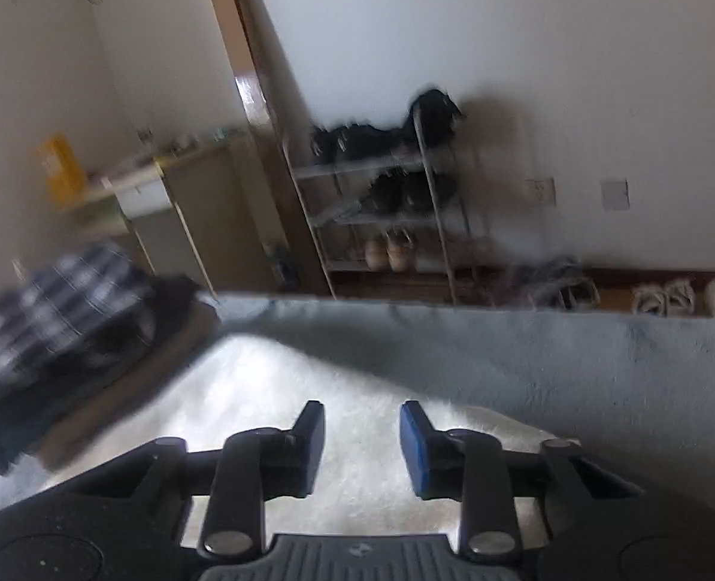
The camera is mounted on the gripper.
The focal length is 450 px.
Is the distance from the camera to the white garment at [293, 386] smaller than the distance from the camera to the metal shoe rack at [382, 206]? Yes
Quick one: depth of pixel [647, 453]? 23.0 cm
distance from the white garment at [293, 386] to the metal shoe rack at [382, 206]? 103.8 cm
